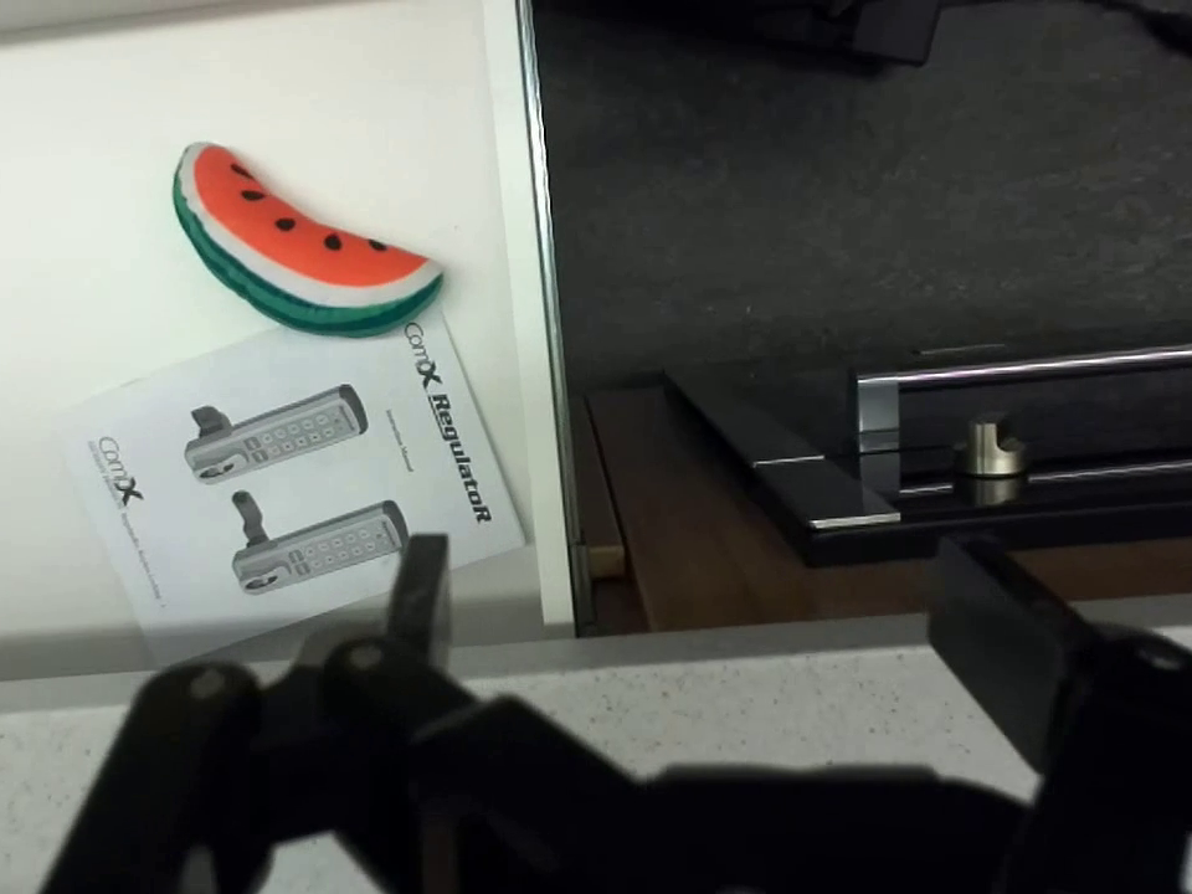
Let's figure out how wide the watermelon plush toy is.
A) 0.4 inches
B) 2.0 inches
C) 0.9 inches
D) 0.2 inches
B
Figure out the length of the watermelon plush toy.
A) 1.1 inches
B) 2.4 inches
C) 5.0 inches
C
